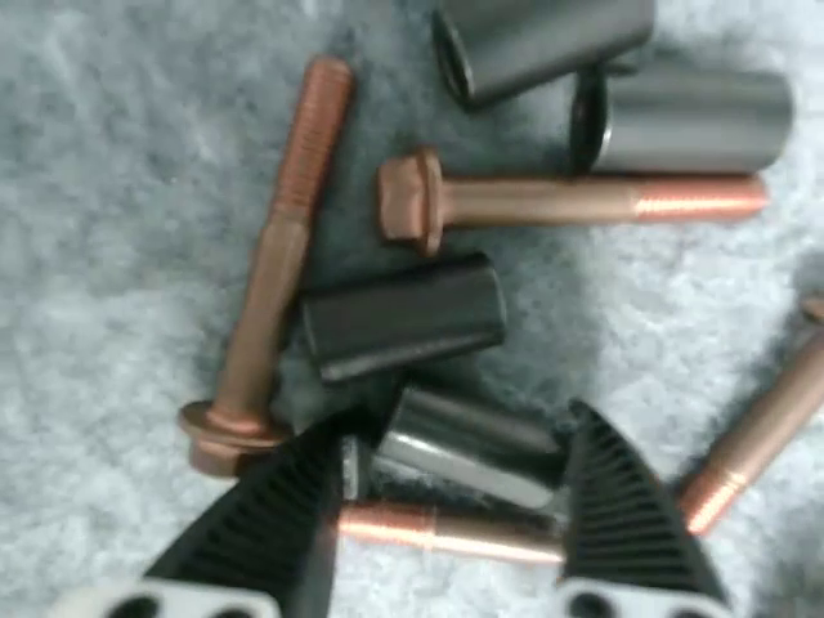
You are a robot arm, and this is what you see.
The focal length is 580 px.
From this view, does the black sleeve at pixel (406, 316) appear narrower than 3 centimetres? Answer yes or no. yes
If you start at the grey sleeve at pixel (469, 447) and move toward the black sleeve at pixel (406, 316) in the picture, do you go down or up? up
